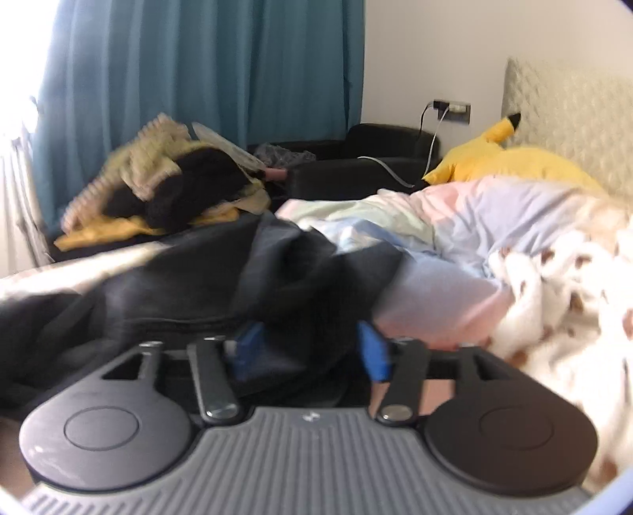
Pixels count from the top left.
**Question:** Now determine: the spot at pixel column 500, row 200 or the yellow plush toy at column 506, row 158, which is farther from the camera?
**Answer:** the yellow plush toy at column 506, row 158

**Question:** Depth to the spot at pixel column 463, row 167, please.
**Answer:** about 21.9 in

**Question:** The spot at pixel column 399, row 25 is how far from the camera?
**Answer:** about 42.3 in

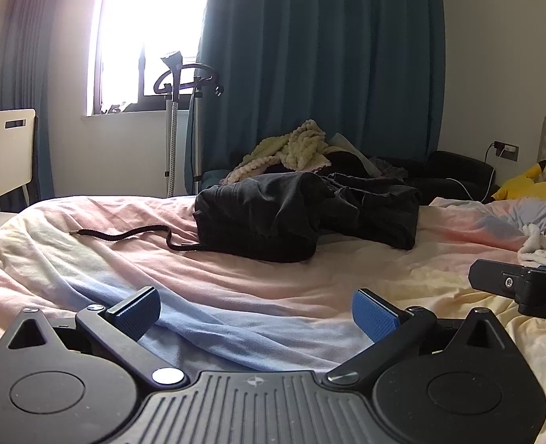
**Question:** Now determine: the crumpled black garment at column 299, row 215 or the chair at column 9, row 168, which is farther from the camera?
**Answer:** the chair

**Question:** Depth to the long black drawstring at column 115, row 238, please.
**Answer:** about 18.2 in

**Question:** The pastel bedsheet at column 260, row 291 is how far from the camera?
**Answer:** about 15.4 in

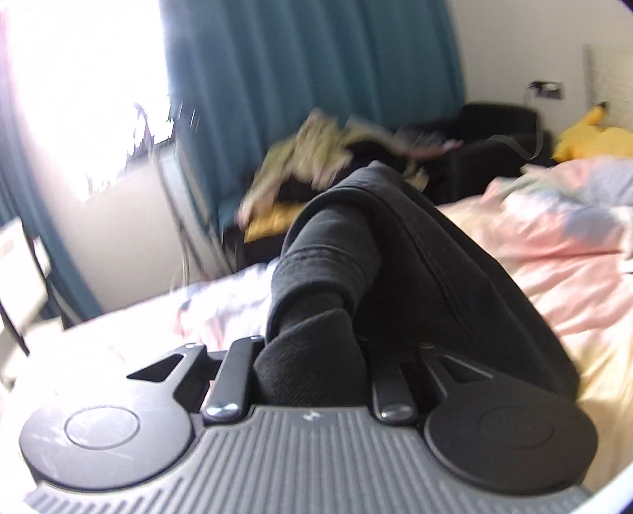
**Question:** Now determine: the spot at pixel column 141, row 108 or the spot at pixel column 226, row 76, which is farther from the camera?
**Answer:** the spot at pixel column 226, row 76

**Question:** Depth to the spot at pixel column 426, row 174, please.
**Answer:** about 43.4 in

**Question:** The spot at pixel column 126, row 69 is how far from the camera?
**Answer:** about 43.4 in

